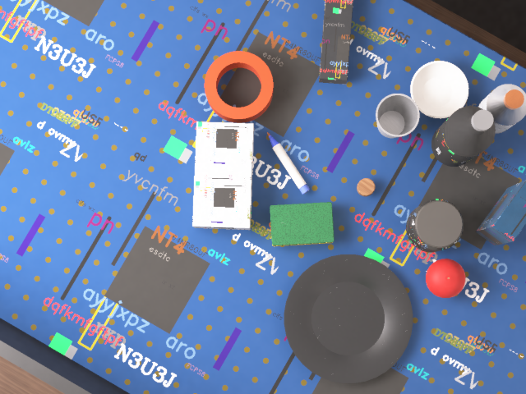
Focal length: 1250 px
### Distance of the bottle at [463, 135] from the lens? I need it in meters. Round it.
Somewhere near 1.9 m.

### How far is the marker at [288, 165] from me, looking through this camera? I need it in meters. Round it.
Somewhere near 2.1 m.

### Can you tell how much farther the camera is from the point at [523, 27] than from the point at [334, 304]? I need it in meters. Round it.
The point at [523, 27] sits 0.6 m further back.

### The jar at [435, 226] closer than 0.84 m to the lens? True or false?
False

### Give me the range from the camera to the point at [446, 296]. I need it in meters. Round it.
About 2.1 m from the camera.

